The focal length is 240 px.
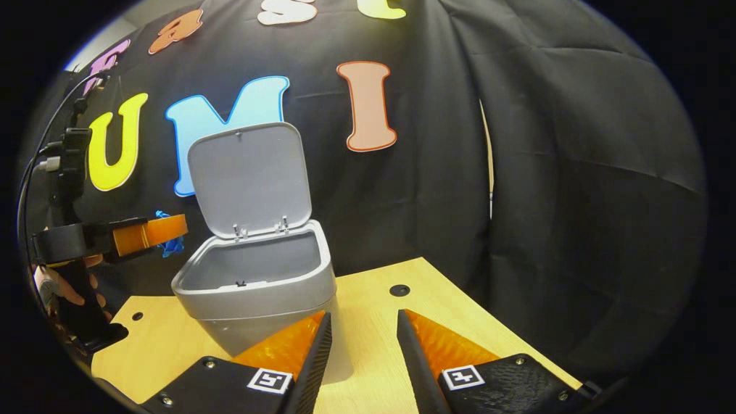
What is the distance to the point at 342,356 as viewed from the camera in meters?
0.281

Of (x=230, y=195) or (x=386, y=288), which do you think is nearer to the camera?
(x=230, y=195)

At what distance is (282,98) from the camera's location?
19.15 inches

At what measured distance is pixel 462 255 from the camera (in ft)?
2.271

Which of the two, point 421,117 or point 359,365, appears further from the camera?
point 421,117

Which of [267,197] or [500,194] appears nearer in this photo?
[267,197]

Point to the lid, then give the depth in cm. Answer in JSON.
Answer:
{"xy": [249, 178], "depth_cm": 32.6}

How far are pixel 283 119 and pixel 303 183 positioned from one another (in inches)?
10.55

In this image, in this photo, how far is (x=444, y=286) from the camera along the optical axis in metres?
0.563

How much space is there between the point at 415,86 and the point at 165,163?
2.411ft

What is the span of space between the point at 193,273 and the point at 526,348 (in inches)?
22.77

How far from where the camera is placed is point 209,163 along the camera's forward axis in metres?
0.296

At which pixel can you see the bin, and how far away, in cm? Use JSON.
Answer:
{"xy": [255, 288], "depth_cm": 19.7}

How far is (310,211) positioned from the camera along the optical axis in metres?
0.371

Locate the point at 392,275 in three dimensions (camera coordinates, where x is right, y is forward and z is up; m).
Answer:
(0.073, 0.651, -0.226)

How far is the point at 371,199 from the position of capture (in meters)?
0.642

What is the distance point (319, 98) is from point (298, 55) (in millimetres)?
167

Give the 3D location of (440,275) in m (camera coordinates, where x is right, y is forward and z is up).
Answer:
(0.210, 0.619, -0.220)

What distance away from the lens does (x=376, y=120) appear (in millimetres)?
579
